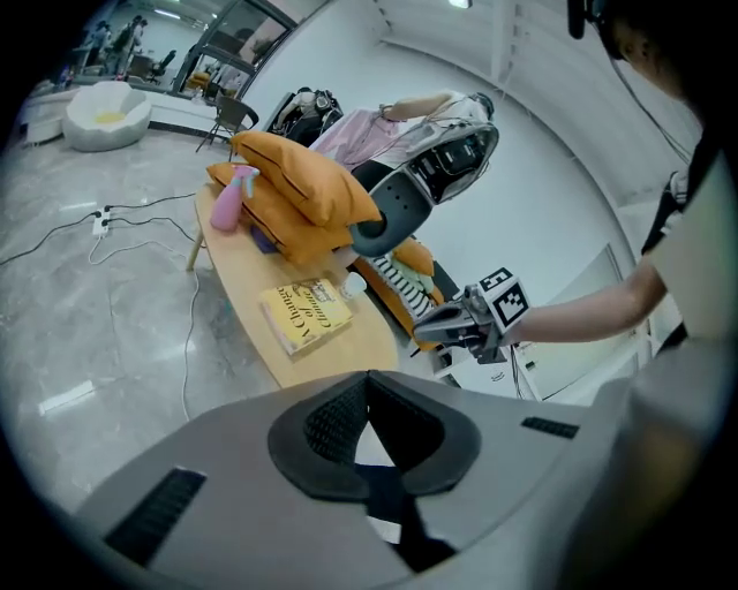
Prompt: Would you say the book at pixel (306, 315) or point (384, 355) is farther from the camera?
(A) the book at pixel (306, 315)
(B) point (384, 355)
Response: (B)

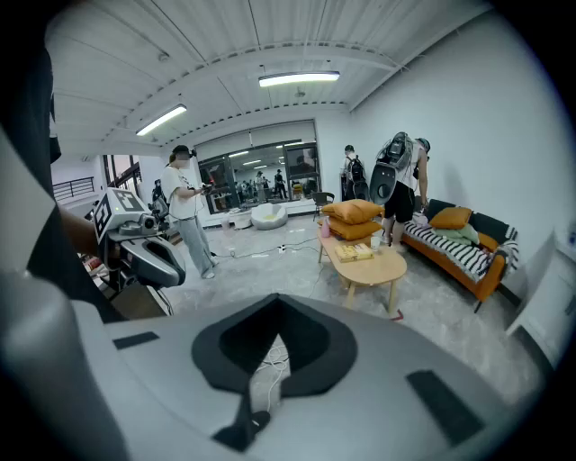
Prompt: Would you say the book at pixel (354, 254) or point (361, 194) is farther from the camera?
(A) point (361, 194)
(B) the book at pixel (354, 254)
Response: (A)

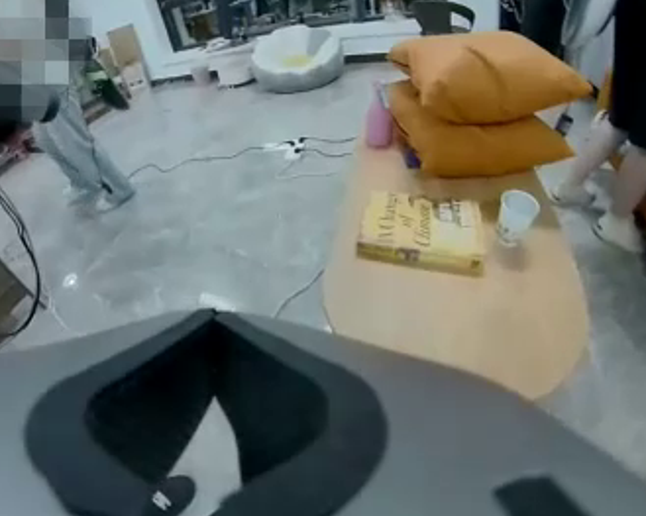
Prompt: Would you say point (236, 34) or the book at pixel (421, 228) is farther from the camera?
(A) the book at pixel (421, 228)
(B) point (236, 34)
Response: (B)

